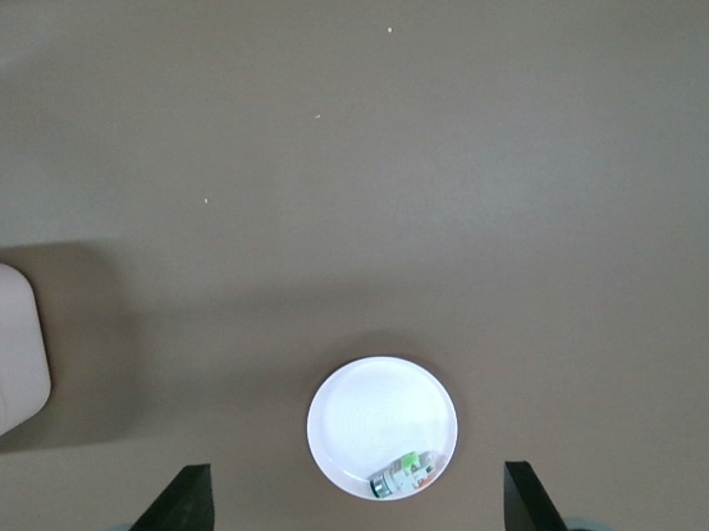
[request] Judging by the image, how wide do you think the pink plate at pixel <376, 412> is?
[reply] 187 mm
